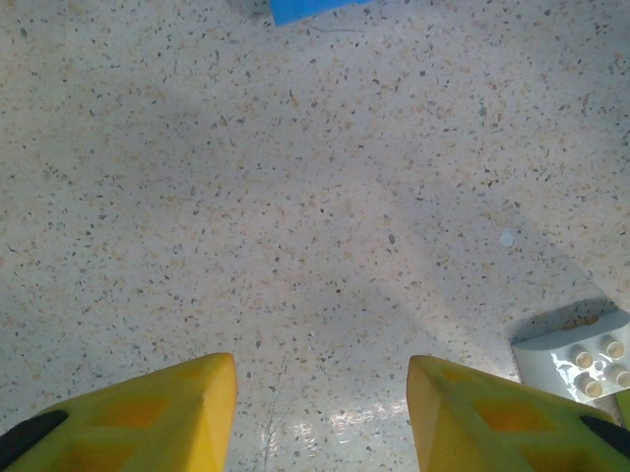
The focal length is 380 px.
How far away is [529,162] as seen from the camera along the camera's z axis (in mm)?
209

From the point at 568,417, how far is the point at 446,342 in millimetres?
159

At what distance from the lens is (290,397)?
21.7cm

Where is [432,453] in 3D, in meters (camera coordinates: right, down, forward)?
(0.023, 0.043, 0.074)

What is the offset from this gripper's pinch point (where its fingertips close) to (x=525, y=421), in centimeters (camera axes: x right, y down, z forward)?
(3.6, -0.1, -2.6)

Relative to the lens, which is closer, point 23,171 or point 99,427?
point 99,427

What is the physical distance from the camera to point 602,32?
0.205m

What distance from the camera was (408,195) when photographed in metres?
0.211

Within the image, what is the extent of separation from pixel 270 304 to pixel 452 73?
16.2 centimetres

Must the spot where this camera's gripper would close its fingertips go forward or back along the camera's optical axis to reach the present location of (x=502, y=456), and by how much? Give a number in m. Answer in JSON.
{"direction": "back", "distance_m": 0.041}

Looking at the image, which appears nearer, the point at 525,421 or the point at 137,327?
the point at 525,421

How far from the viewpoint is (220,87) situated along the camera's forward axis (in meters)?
0.210

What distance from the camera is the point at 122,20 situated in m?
0.209

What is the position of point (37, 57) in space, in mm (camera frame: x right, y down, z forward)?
(-154, -99, 211)

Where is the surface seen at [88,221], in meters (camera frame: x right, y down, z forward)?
(-0.128, -0.008, 0.214)

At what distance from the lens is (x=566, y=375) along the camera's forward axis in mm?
194

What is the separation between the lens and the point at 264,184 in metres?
0.212

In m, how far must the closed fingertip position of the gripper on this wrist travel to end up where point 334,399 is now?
0.137

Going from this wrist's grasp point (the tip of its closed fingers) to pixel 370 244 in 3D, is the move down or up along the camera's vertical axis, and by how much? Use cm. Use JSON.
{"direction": "up", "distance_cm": 2.9}

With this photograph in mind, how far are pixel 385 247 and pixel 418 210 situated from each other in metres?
0.027

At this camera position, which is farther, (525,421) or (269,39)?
(269,39)

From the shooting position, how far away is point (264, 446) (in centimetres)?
21.8

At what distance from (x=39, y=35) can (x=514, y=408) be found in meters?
0.275

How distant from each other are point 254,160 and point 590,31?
19.4cm

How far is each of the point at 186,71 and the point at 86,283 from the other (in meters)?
0.132
